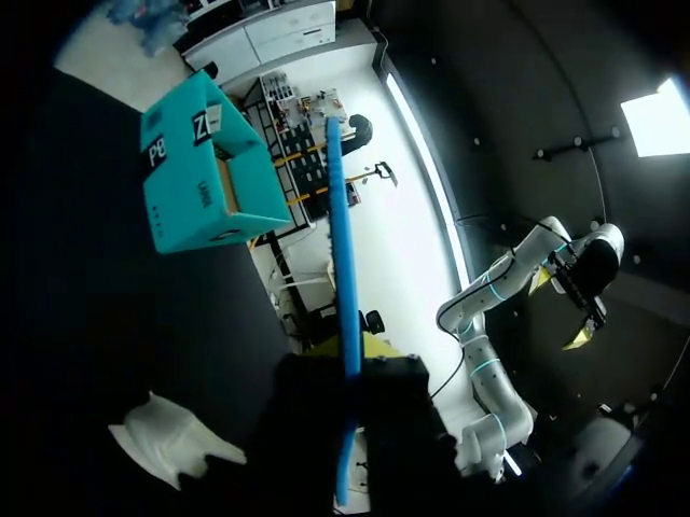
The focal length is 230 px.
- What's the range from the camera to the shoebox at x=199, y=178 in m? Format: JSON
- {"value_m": 0.25}
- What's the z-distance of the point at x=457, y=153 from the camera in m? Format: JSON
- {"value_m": 2.87}
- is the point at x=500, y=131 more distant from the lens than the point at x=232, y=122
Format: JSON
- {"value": true}
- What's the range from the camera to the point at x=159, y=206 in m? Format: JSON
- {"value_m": 0.25}
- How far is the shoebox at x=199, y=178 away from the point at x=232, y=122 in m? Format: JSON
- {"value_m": 0.30}
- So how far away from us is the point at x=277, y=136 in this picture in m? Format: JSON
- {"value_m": 2.49}
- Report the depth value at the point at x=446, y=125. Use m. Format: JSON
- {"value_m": 2.81}
